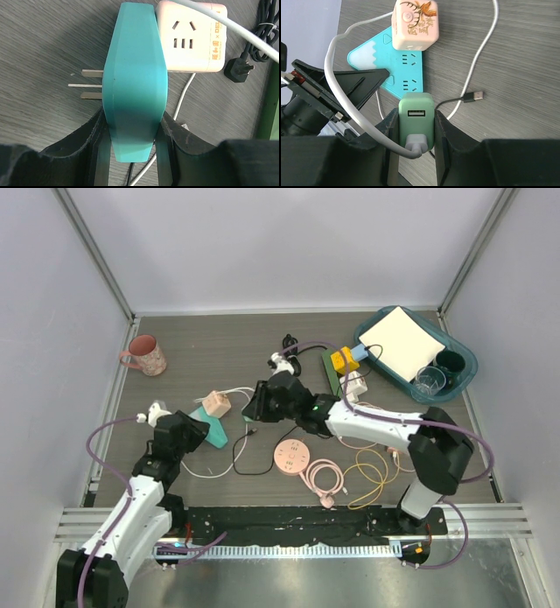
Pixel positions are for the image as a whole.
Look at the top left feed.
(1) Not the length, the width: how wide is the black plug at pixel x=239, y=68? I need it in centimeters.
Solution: 3.9
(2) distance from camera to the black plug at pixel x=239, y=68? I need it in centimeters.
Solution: 32.3
